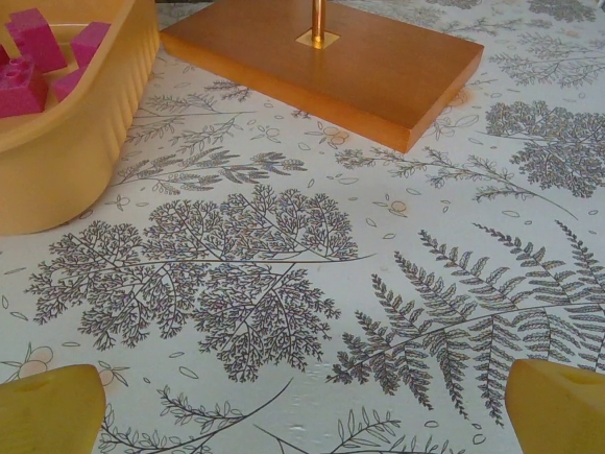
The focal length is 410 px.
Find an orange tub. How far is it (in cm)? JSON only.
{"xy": [37, 168], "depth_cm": 17.2}
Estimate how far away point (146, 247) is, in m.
0.201
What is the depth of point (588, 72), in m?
0.301
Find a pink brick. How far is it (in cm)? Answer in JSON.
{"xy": [31, 29], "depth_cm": 27.3}
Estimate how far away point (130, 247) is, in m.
0.201
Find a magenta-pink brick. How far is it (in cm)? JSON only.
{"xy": [85, 43], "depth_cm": 26.3}
